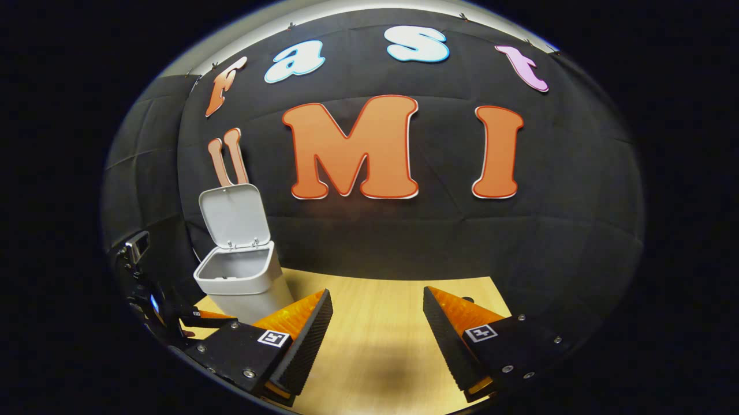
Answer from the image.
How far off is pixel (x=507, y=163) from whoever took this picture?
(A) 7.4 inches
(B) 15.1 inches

B

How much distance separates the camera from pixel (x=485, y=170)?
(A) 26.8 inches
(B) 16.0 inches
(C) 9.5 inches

B

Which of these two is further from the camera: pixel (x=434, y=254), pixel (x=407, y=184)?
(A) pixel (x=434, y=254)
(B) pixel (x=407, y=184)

A

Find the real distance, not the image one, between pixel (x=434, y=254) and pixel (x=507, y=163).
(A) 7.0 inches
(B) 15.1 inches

B

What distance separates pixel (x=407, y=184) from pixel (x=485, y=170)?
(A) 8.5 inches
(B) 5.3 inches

A

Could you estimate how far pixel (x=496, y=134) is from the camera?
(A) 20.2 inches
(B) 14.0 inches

B

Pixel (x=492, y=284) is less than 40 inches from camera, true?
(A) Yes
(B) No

A

